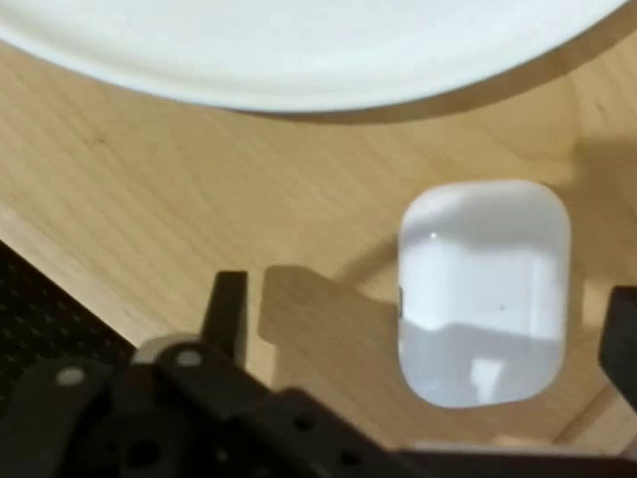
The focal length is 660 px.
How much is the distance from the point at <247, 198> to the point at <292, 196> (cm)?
Roughly 1.2 cm.
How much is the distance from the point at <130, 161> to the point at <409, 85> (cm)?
Roughly 7.1 cm.
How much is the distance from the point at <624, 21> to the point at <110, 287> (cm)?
Roughly 15.4 cm.
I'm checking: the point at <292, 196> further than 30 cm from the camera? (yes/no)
No.
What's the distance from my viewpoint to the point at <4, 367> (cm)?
Roughly 93.3 cm.
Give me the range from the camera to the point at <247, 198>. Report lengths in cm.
Roughly 17.1 cm.
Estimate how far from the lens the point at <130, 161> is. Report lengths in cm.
Roughly 16.3 cm.
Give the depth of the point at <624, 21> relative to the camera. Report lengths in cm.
Roughly 17.8 cm.
